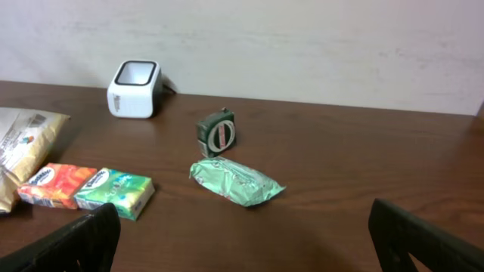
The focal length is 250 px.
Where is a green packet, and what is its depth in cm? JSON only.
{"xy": [225, 177], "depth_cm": 31.3}
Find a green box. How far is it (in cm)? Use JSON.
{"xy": [215, 128], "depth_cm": 37.2}
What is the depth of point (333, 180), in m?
0.361
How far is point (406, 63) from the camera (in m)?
0.530
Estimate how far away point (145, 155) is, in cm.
39.3
